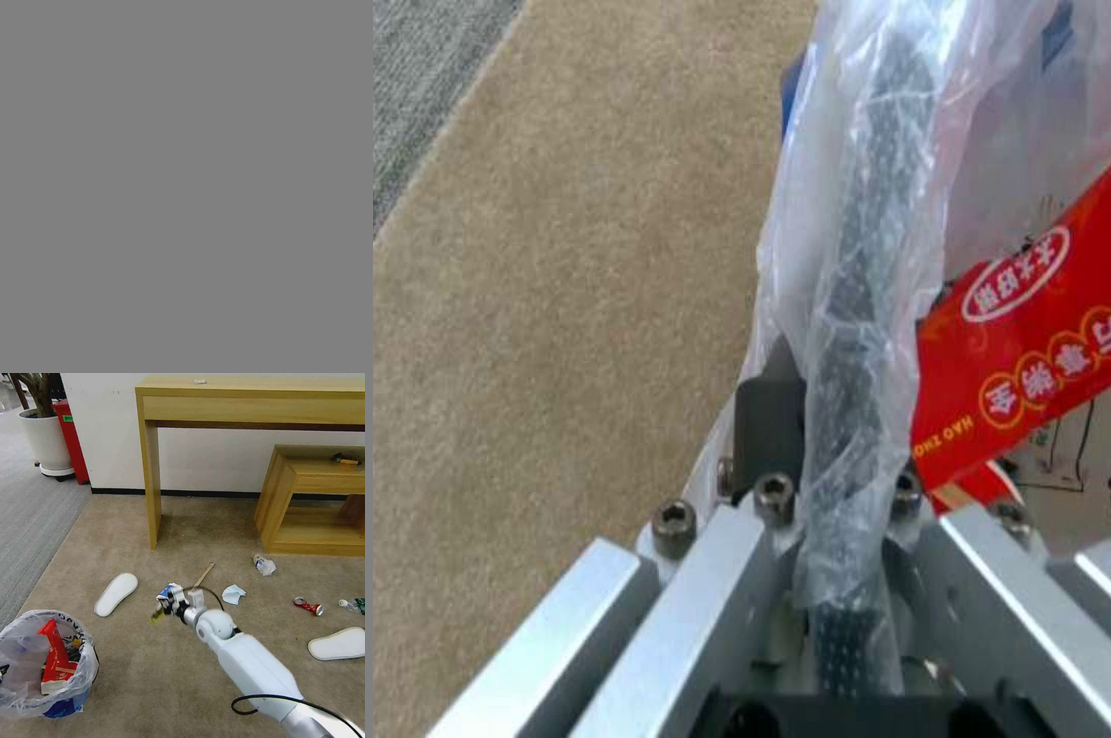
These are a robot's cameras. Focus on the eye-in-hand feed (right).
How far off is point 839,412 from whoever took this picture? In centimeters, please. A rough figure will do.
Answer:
10 cm.
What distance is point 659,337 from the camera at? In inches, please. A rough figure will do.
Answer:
16 in.
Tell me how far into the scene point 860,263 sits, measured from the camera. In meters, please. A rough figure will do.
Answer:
0.10 m.
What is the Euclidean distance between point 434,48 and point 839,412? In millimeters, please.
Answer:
494 mm.
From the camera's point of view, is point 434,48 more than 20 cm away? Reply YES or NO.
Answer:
YES.
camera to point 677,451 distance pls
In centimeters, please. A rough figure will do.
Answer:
39 cm.
